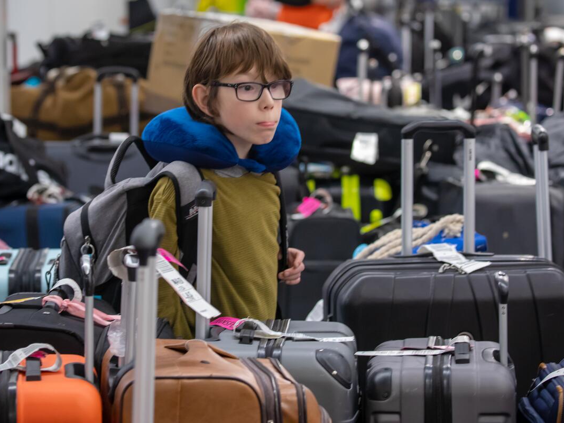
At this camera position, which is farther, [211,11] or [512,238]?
[211,11]

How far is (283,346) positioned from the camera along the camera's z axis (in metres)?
4.27

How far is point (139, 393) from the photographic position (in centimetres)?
332

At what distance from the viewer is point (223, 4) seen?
1640cm

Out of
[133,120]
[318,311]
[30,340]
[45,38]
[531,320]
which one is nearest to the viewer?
[30,340]

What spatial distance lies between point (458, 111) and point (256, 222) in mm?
7125

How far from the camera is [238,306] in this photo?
4.78 m

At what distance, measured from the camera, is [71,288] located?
15.6 ft

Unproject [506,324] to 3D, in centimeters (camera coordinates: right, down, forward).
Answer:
(54, 27, 456)

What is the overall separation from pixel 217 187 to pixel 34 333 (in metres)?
0.66

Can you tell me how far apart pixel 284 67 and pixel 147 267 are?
160 centimetres

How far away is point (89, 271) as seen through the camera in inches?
147

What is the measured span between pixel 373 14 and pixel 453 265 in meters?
11.9

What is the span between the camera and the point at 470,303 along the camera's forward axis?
519 centimetres

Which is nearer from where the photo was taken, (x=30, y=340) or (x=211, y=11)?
(x=30, y=340)

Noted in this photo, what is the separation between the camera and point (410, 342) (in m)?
4.75

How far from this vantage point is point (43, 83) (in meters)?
11.4

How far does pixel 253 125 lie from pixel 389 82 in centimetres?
746

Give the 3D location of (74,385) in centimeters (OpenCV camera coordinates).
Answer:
(-41, 34, 371)

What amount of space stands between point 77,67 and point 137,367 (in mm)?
8257

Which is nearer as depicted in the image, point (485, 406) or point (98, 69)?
point (485, 406)

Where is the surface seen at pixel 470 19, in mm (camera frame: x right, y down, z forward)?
(1841, -1880, 18575)

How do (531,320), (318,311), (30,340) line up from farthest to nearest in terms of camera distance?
(318,311)
(531,320)
(30,340)
